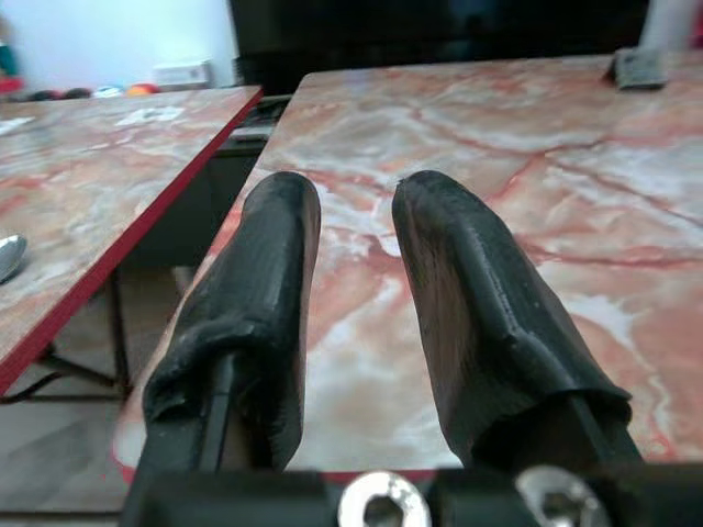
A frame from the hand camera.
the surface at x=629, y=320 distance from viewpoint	24.8cm
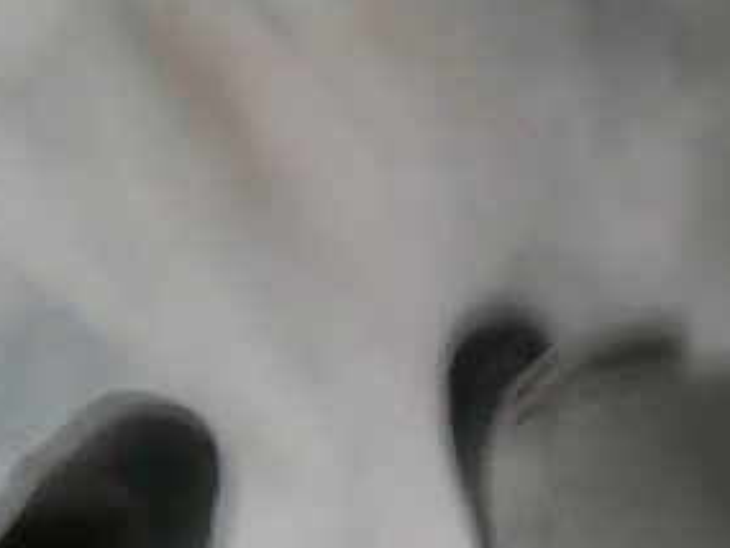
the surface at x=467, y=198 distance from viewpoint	55.8cm
